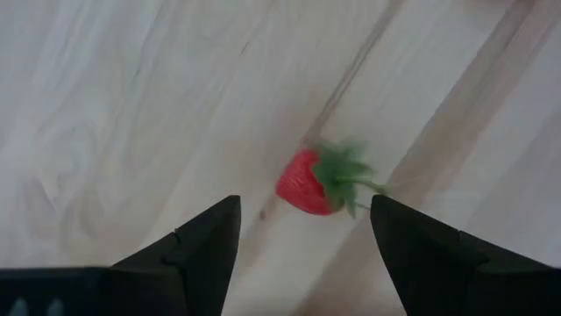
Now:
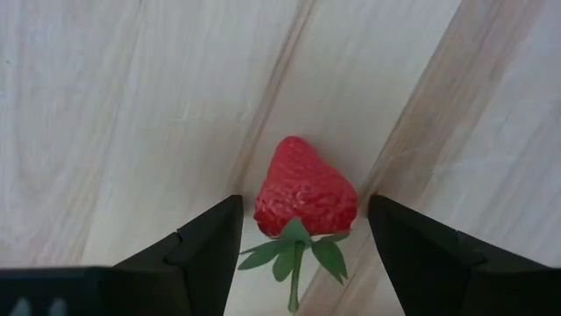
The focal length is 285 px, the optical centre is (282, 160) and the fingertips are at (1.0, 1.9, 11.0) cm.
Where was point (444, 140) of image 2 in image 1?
[436, 175]
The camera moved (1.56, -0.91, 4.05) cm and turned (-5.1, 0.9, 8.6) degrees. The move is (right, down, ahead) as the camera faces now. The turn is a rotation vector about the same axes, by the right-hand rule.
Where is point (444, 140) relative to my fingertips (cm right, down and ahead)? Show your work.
Match in image 1: (436, 175)
Lens distortion: small
Without the rotation = (436, 175) rotated by (5.1, -0.9, -8.6) degrees = (429, 127)
Shift in x = 429 - 444 = -15 px
Pixels from centre = 429 - 282 = 147 px
Depth = (focal length * move right - pixels from centre * move ahead) / shift = (285 * 1.56 - 147 * 4.05) / (-15) = (444.6 - 595.35) / (-15) = -150.75 / (-15) = 10.1 cm
Right of the camera = (x - centre x) * depth / focal length = (444 - 282) * 10.1 / 285 = 5.7 cm
Down from the camera = (y - centre y) * depth / focal length = (140 - 160) * 10.1 / 285 = -0.7 cm
From the fingertips = (right, down, depth) - fingertips = (5.7, -0.7, 10.1) - (1.0, 1.9, 11.0) = (4.7, -2.6, -0.9) cm
Is that point where the fingertips would close? no
